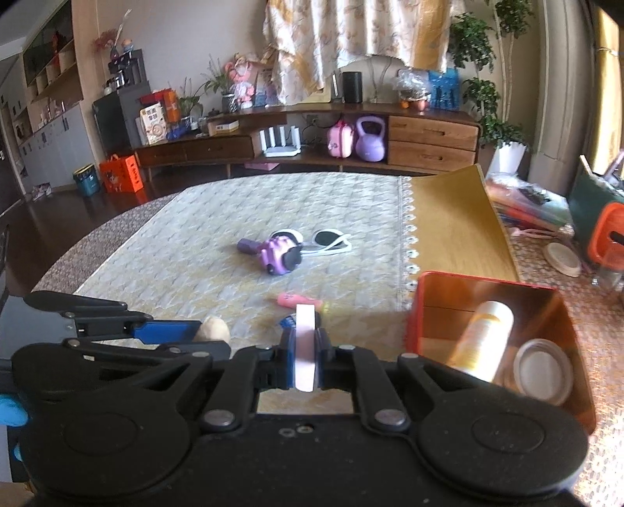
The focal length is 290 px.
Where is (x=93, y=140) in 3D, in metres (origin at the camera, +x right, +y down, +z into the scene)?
(-2.147, -1.275, 2.143)

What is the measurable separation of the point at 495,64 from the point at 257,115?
4.915ft

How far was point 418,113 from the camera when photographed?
4.523ft

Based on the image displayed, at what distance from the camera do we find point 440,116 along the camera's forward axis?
4.365 feet

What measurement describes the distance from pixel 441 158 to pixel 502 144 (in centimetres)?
37.8

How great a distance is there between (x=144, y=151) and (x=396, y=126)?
194.8 centimetres

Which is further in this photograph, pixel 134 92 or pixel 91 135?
pixel 91 135

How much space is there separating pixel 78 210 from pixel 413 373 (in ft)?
9.659

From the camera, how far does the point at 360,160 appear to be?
161.4 cm

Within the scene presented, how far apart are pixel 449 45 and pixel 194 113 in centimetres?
194.5

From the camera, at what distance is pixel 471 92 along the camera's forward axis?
1267mm

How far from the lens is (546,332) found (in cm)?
24.8

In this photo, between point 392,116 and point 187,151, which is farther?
point 187,151

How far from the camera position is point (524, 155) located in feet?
4.246

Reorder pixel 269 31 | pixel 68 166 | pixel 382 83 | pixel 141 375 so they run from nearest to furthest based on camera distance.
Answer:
pixel 141 375 → pixel 269 31 → pixel 382 83 → pixel 68 166

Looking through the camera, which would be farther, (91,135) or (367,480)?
(91,135)

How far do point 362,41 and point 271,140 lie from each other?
90.0 cm

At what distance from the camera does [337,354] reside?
0.323 feet

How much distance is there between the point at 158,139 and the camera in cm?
201.9

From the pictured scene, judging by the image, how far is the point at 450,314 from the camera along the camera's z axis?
0.995 ft

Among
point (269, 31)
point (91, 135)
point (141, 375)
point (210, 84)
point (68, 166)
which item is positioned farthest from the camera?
point (68, 166)

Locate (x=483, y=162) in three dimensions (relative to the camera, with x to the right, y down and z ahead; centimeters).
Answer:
(99.4, -58.6, 134.3)

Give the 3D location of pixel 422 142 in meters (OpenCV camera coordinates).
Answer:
(0.639, -0.678, 1.403)
